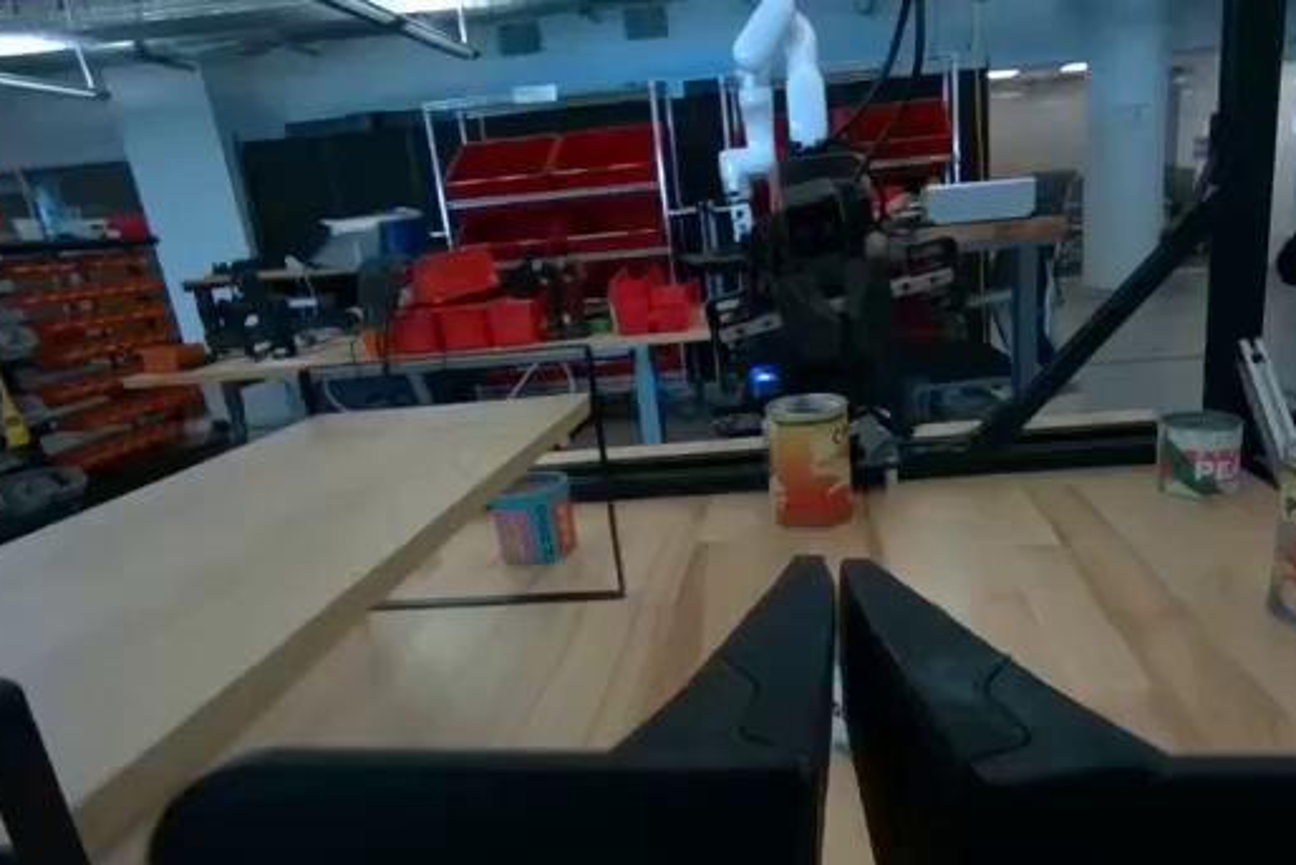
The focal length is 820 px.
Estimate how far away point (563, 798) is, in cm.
3.4
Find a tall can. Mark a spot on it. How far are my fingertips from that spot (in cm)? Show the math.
Where the fingertips would meet: at (849, 604), depth: about 11.0 cm
Tall can: at (805, 427), depth: about 64.8 cm
Forward = object depth - fingertip depth = 64.8 - 11.0 = 53.8 cm
Right of the fingertips: about 1.5 cm
Down from the fingertips: about -4.6 cm
Distance = sqrt(forward^2 + right^2 + down^2) = sqrt(53.8^2 + 1.5^2 + (-4.6)^2) = 54.0 cm
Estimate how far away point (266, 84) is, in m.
4.552
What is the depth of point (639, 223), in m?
4.490
